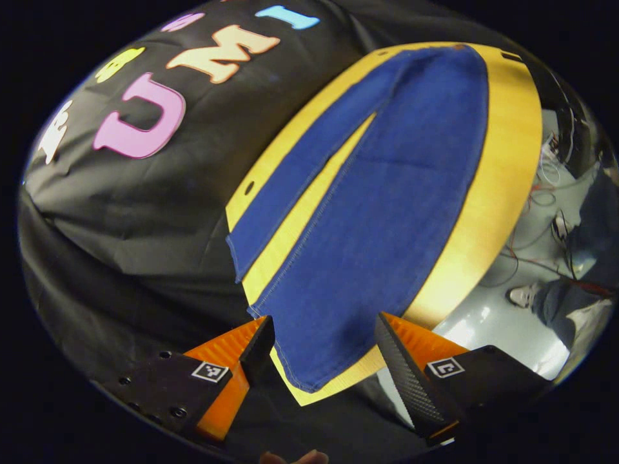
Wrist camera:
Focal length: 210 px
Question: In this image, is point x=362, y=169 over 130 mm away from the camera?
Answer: Yep.

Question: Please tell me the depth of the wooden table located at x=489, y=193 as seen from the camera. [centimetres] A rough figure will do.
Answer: 14 cm.

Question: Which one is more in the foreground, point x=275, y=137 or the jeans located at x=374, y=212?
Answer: The jeans located at x=374, y=212.

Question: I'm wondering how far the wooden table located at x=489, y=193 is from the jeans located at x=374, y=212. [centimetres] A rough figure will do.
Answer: 14 cm.

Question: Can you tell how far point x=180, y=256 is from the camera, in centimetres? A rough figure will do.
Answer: 68 cm.

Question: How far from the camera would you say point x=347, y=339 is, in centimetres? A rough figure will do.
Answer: 19 cm.

